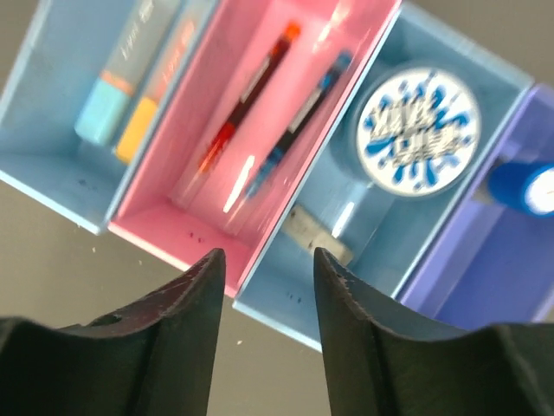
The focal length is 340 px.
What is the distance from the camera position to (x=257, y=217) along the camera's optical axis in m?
0.246

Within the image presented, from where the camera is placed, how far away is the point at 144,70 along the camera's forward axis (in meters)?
0.231

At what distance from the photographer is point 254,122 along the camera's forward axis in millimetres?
236

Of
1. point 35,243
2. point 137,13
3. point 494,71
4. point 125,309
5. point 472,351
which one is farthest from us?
point 35,243

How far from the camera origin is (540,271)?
19.9 cm

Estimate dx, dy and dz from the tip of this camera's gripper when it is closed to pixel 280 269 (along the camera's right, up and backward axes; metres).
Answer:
(0.006, -0.023, -0.103)

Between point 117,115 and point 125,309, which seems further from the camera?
point 117,115

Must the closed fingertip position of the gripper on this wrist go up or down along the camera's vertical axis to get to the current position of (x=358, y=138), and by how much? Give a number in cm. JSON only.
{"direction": "up", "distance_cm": 5.7}

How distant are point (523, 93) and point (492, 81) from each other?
0.053 feet

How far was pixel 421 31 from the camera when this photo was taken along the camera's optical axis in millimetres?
162

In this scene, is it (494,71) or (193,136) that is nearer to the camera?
(494,71)

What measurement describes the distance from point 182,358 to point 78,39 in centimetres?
18.9

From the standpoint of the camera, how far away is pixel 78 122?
0.734 feet

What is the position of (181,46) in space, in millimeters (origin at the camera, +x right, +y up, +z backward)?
(-63, 108, -222)

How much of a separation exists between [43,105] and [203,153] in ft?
0.316

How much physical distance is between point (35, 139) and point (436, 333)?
0.229 meters

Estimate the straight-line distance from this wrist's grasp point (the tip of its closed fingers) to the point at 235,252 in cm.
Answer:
8.2

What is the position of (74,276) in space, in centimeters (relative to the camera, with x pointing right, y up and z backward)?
(-15.5, -5.0, -25.6)

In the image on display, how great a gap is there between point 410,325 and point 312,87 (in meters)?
0.194

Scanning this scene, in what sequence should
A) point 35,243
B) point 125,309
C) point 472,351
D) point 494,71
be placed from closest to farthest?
point 472,351 < point 125,309 < point 494,71 < point 35,243

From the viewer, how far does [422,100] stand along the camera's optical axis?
168 millimetres

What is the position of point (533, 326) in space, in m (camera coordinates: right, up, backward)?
(0.027, -0.012, -0.035)

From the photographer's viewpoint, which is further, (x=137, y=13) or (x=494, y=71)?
(x=137, y=13)

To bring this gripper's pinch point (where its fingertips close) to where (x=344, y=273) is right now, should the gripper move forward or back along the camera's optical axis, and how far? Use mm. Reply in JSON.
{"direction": "back", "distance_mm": 36}

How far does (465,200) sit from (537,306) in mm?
71

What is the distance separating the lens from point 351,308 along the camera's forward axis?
0.084 meters

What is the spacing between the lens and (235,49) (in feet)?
0.692
